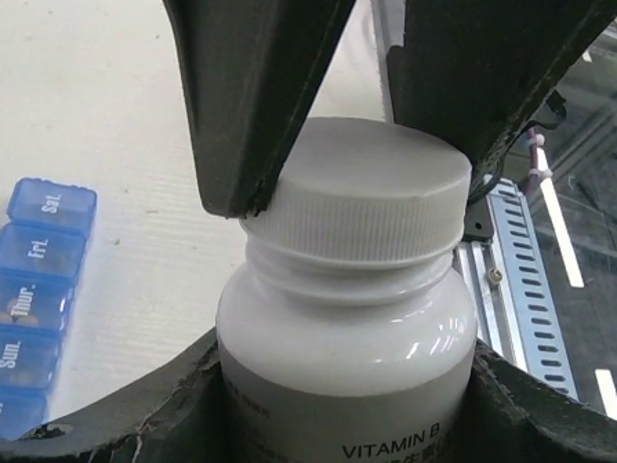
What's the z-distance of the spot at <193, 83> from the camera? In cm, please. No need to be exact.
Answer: About 8 cm.
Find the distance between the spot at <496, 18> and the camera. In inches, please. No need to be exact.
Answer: About 3 in.
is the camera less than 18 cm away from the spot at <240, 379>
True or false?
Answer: True.
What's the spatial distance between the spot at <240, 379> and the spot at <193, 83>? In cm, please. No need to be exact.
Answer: About 5 cm.
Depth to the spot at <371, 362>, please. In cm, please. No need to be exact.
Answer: About 8 cm.
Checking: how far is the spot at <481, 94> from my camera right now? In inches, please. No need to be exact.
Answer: About 4 in.
